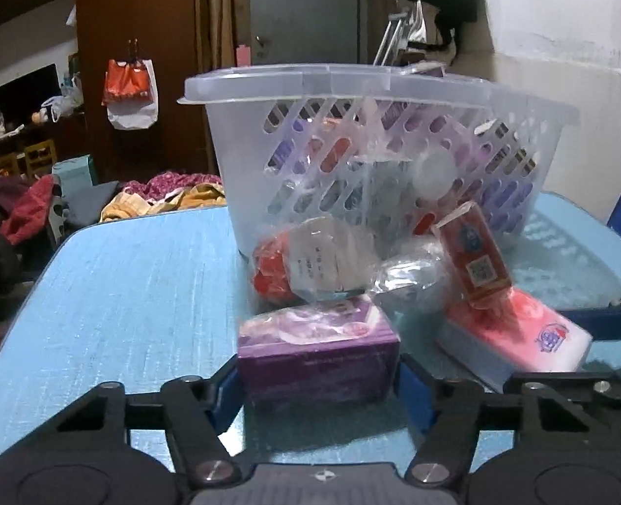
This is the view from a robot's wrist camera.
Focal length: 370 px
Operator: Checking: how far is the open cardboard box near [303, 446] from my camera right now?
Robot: not in frame
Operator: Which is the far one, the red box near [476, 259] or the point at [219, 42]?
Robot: the point at [219, 42]
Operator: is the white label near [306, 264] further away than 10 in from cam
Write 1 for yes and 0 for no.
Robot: 0
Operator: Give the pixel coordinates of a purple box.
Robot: [316, 352]
